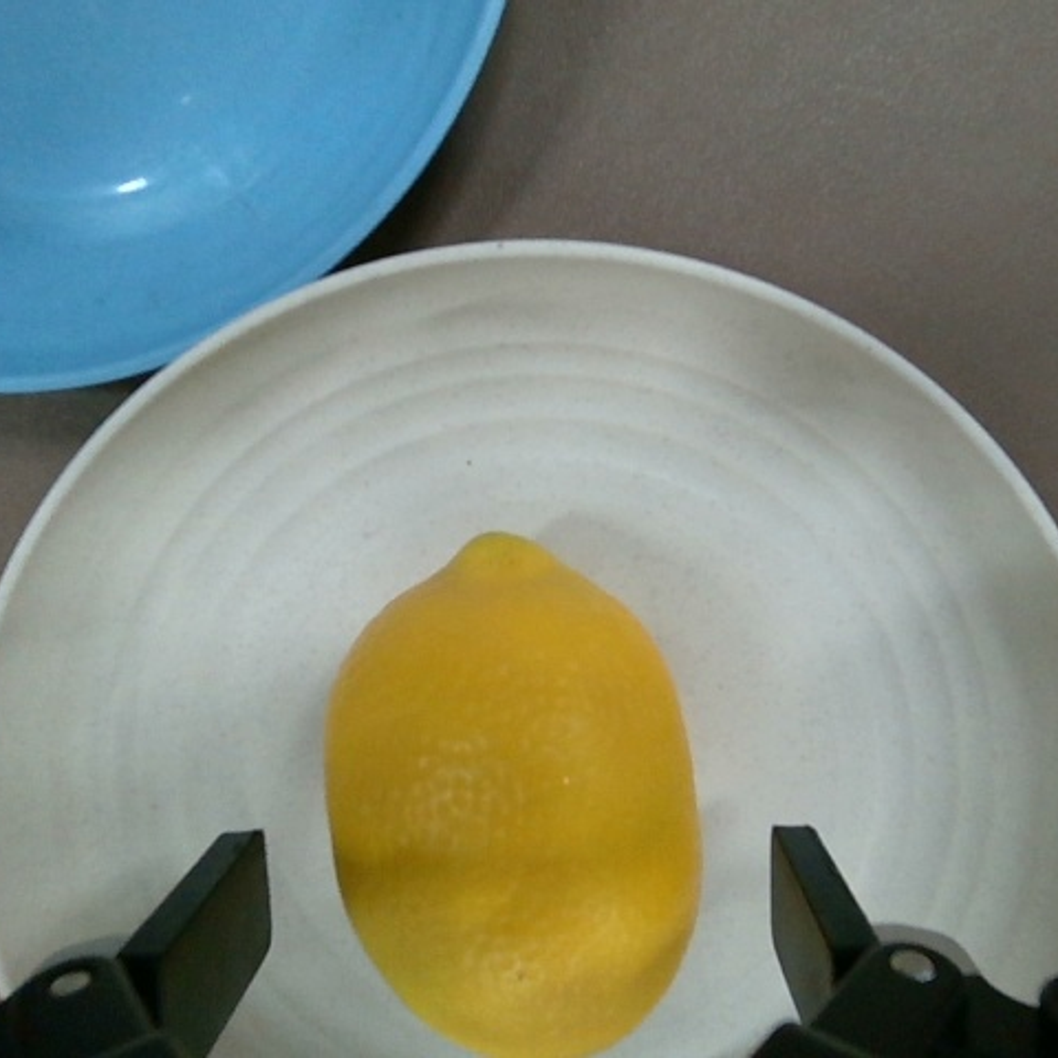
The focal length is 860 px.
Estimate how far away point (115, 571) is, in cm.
15.6
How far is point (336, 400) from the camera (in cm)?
15.8
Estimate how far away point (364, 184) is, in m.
0.152
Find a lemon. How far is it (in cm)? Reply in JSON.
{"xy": [514, 810], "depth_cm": 12.6}
